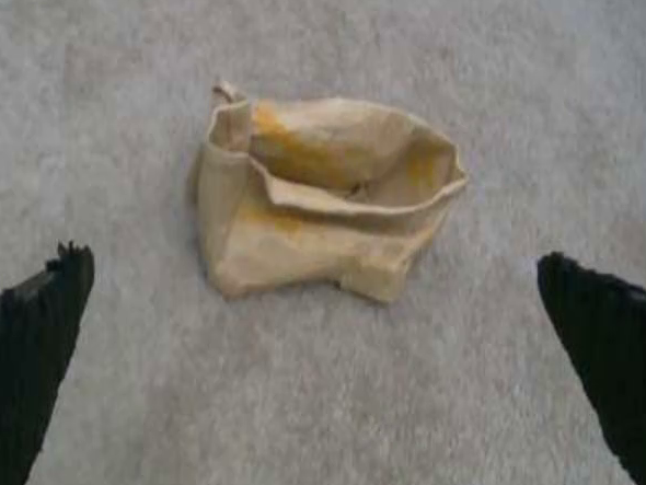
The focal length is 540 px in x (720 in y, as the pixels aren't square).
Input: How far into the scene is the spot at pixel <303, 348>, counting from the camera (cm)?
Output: about 32.1 cm
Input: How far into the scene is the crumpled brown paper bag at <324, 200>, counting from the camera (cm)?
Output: about 31.6 cm
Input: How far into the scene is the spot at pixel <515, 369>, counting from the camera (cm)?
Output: about 37.9 cm
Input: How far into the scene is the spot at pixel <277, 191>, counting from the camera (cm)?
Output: about 30.3 cm
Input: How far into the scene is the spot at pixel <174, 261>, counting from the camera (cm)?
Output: about 31.4 cm
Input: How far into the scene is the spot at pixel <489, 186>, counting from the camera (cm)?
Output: about 46.5 cm
